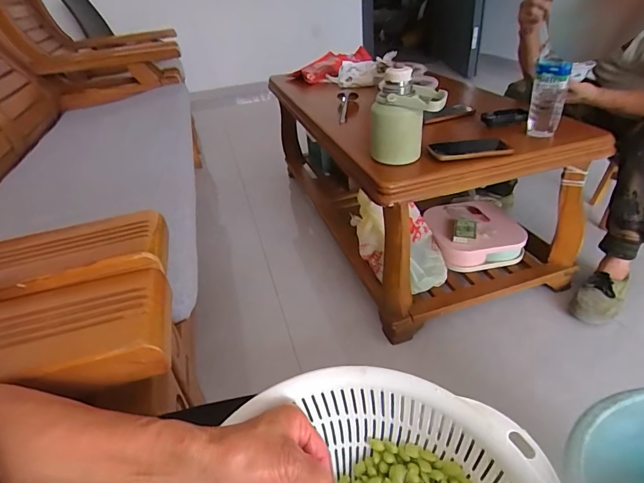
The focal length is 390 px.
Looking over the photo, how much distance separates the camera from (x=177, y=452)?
0.264 meters

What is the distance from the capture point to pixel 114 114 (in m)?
1.431

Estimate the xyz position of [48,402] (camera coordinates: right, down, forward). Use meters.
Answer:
(-0.188, 0.110, 0.271)

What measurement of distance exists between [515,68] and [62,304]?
108.97 inches

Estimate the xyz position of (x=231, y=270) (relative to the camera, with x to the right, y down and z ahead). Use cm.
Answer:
(-28.7, 9.2, 125.4)

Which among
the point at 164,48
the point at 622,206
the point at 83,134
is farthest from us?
the point at 164,48

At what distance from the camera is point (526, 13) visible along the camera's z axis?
2.910 feet

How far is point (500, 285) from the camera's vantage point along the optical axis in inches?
38.74

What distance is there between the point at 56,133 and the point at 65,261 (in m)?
1.227

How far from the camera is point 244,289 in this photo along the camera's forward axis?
123.1cm

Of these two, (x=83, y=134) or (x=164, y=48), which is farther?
(x=164, y=48)

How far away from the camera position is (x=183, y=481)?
26.6 centimetres

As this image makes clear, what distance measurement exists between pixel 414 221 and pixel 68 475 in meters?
0.918

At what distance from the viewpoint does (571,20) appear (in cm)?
85.2

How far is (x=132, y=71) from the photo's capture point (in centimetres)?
173.4

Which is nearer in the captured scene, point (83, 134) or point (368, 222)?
point (368, 222)

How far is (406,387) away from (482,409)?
0.188ft

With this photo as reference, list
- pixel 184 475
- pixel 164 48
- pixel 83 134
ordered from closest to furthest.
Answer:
1. pixel 184 475
2. pixel 83 134
3. pixel 164 48

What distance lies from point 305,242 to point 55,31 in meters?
1.757

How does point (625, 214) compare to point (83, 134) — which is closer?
point (625, 214)

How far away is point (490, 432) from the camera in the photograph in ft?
0.927

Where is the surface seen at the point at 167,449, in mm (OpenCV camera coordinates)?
(-104, 141, 267)

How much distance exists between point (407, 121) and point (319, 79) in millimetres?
808
